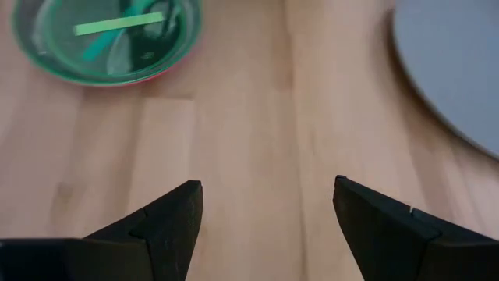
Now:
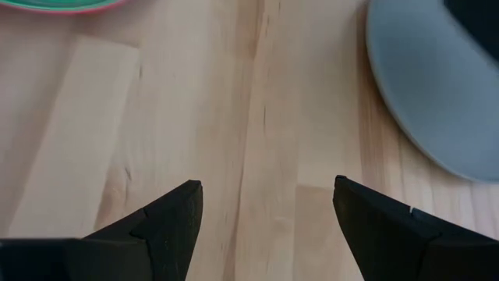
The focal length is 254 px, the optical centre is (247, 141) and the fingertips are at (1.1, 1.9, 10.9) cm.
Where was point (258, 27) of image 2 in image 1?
[292, 60]
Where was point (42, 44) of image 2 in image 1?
[120, 111]
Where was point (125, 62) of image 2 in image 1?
[184, 113]
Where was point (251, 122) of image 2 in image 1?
[301, 148]
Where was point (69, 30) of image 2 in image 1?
[138, 95]
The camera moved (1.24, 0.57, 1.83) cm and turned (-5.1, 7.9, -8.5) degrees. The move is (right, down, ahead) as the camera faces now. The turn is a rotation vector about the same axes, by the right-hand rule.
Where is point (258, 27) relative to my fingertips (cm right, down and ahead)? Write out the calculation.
Same point in image 1: (292, 60)
Lens distortion: small
With the camera's turn undone = (292, 60) rotated by (5.1, -7.9, 8.5) degrees = (271, 41)
Disparity in y = 41 − 27 = 14 px
Pixels from centre = 41 − 141 = -100 px
Depth = (focal length × move down − pixels from centre × move ahead) / disparity = (254 × 0.57 − (-100) × 1.83) / 14 = (144.78 − (-183)) / 14 = 327.78 / 14 = 23.4 cm
Right of the camera = (x − centre x) × depth / focal length = (258 − 247) × 23.4 / 254 = 1.0 cm
Down from the camera = (y − centre y) × depth / focal length = (27 − 141) × 23.4 / 254 = -10.5 cm
Offset = (right, down, depth) − fingertips = (1.0, -10.5, 23.4) − (1.1, 1.9, 10.9) = (-0.1, -12.4, 12.5) cm
Is that point where the fingertips would close? no
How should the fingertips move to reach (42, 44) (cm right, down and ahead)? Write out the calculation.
Same point in image 1: (120, 111)
Lens distortion: small
With the camera's turn undone = (120, 111) rotated by (5.1, -7.9, 8.5) degrees = (78, 61)
Disparity in x = 78 − 42 = 36 px
Pixels from centre = 78 − 247 = -169 px
Depth = (focal length × move right − pixels from centre × move ahead) / disparity = (254 × 1.24 − (-169) × 1.83) / 36 = (314.96 − (-309.27)) / 36 = 624.23 / 36 = 17.3 cm
Right of the camera ≈ -14.2 cm
Down from the camera ≈ -6.7 cm
Offset = (right, down, depth) − fingertips = (-14.2, -6.7, 17.3) − (1.1, 1.9, 10.9) = (-15.3, -8.6, 6.4) cm
Is that point where the fingertips would close? no
